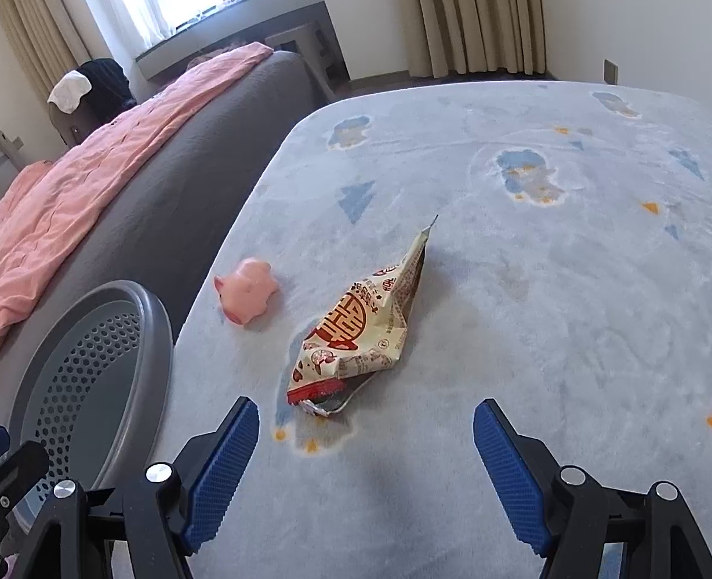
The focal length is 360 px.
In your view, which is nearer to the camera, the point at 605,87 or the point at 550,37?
the point at 605,87

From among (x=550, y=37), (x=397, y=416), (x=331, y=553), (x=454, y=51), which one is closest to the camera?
(x=331, y=553)

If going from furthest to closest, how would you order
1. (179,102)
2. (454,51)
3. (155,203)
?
(454,51), (179,102), (155,203)

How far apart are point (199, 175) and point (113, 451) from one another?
1.654 ft

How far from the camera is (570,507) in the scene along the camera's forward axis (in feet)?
0.187

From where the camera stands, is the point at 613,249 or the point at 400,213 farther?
the point at 400,213

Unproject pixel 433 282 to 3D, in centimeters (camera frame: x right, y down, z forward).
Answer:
(4.7, -0.4, 21.4)

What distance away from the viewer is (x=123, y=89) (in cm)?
143.1

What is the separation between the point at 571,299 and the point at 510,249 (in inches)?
2.09

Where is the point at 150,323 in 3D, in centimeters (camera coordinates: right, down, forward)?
(-15.6, 2.4, 23.7)

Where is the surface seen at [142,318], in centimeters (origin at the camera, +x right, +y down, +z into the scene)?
(-16.6, 2.0, 24.0)

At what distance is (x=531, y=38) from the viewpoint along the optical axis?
125.0 centimetres

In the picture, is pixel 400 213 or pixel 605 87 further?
pixel 605 87

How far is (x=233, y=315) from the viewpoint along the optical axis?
0.711ft

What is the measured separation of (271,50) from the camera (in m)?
0.880

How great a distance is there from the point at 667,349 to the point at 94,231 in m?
0.624

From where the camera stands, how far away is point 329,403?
0.173 meters

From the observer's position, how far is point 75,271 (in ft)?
1.203

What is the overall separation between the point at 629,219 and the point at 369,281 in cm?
19.8

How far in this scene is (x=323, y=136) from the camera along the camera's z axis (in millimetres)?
397

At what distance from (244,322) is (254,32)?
2.255m

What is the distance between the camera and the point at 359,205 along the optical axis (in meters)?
0.285

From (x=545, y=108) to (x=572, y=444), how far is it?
365 mm
